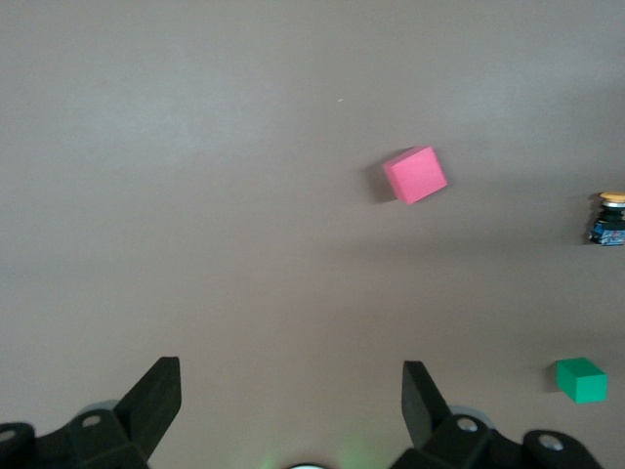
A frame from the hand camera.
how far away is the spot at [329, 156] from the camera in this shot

About 22 in.

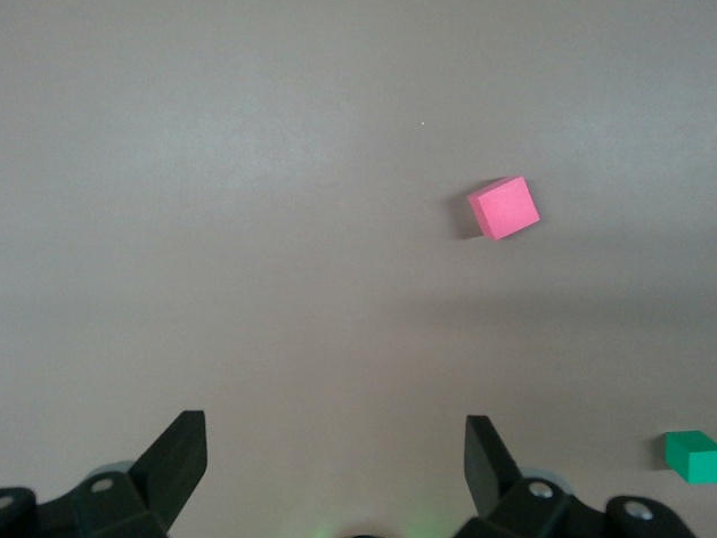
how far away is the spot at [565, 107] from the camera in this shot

About 22 in.

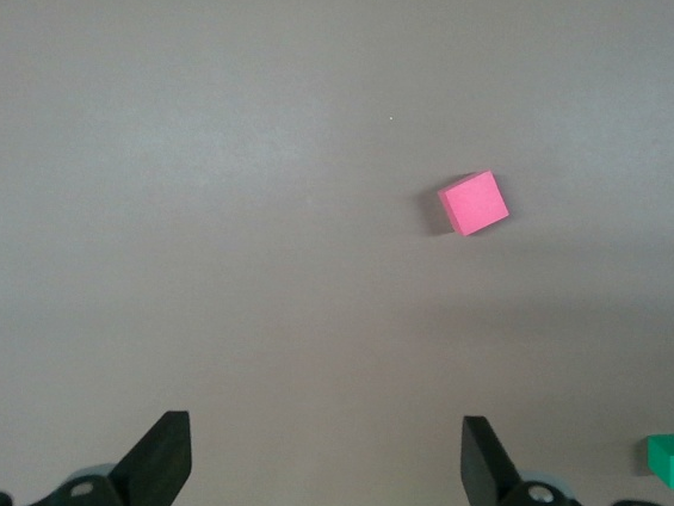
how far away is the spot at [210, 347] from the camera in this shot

About 26 in.

